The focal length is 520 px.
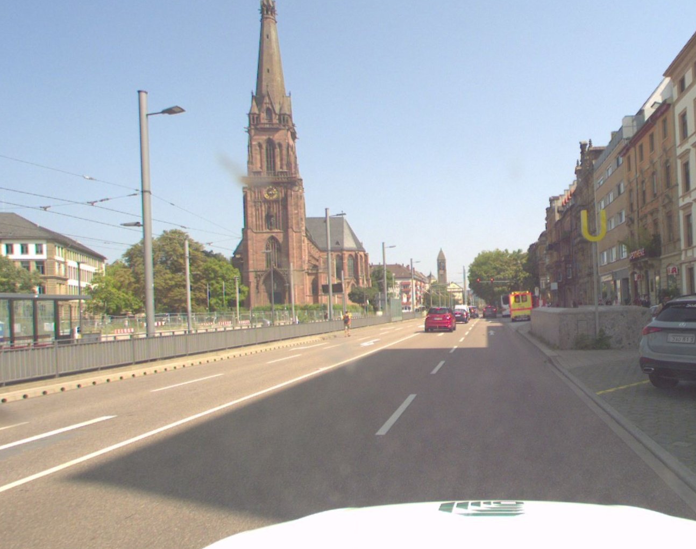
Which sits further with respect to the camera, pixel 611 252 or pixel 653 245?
pixel 611 252

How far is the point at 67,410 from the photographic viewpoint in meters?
10.7

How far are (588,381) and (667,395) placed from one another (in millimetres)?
1974

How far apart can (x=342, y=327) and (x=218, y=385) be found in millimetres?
27753

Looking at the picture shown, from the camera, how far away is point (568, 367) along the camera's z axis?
454 inches

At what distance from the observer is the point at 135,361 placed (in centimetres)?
1817

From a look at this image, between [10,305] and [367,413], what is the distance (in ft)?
82.4

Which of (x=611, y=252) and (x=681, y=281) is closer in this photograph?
(x=681, y=281)

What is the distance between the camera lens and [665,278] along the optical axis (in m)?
34.3

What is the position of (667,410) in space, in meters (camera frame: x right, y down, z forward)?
(4.42, 1.86, 6.36)

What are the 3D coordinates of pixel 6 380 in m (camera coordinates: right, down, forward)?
(-7.41, 2.43, 13.95)

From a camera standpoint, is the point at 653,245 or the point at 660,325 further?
the point at 653,245

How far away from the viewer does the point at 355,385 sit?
10755 mm

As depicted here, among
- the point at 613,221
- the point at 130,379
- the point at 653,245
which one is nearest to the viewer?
the point at 130,379

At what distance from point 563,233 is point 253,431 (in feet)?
250

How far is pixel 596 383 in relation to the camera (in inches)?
358

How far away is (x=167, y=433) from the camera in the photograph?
7.14 meters

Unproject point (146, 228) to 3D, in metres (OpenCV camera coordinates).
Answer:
(-6.30, -1.45, 19.50)

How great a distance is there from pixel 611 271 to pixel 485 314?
19656mm

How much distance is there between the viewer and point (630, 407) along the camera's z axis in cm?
666

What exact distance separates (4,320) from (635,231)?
42.6m

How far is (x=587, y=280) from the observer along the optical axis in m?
62.9

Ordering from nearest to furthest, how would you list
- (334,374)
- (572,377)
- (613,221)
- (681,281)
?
(572,377), (334,374), (681,281), (613,221)
